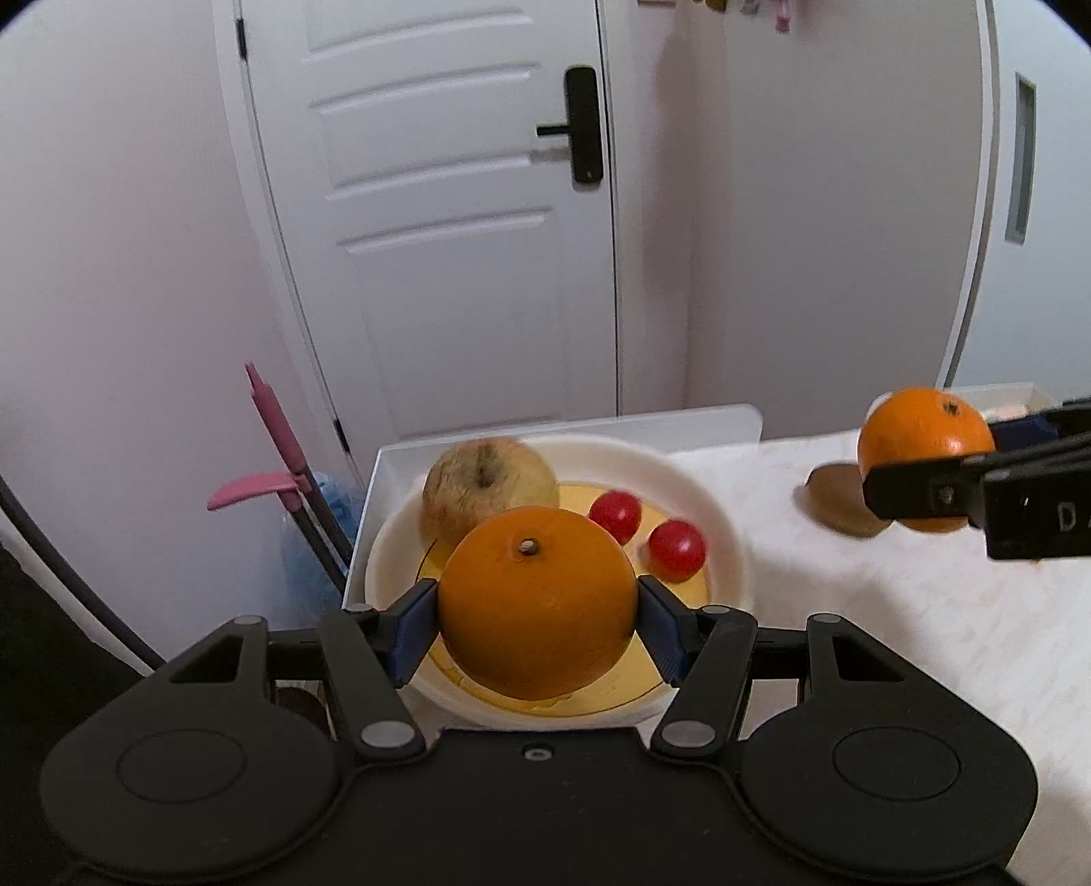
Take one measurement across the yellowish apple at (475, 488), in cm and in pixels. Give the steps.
Physical size ≈ 7.1 cm
Opposite edges: (420, 513), (543, 459)
Size in the image = √((543 − 420)² + (513 − 459)²) = 134 px
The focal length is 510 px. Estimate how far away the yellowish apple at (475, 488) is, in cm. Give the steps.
Distance = focal length × physical size / size in the image = 510 × 7.1 / 134 = 27.0 cm
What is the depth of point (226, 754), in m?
0.049
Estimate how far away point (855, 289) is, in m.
0.549
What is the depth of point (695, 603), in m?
0.253
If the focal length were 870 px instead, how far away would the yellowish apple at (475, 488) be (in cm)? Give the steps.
Distance = focal length × physical size / size in the image = 870 × 7.1 / 134 = 46.1 cm
